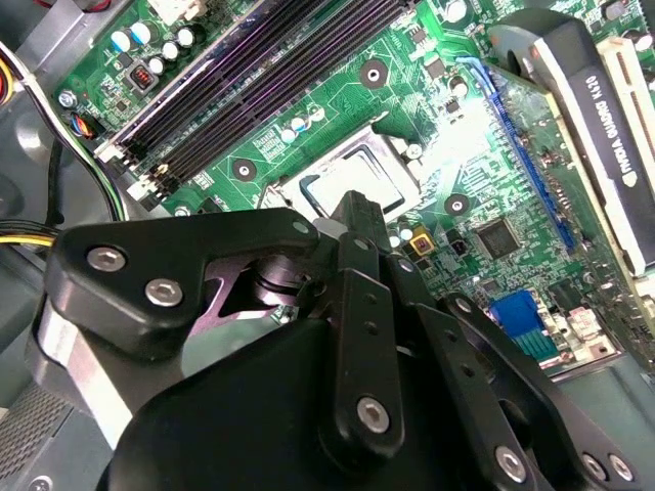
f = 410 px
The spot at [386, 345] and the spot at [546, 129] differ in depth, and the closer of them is the spot at [386, 345].
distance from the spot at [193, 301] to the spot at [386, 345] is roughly 3.8 cm
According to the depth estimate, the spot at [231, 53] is 16.5 cm from the camera.
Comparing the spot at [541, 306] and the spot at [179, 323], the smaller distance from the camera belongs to the spot at [179, 323].
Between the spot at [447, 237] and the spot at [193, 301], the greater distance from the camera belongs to the spot at [447, 237].
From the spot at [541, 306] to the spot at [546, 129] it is 13.8 cm.
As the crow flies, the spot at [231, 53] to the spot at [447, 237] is 13.5 cm.
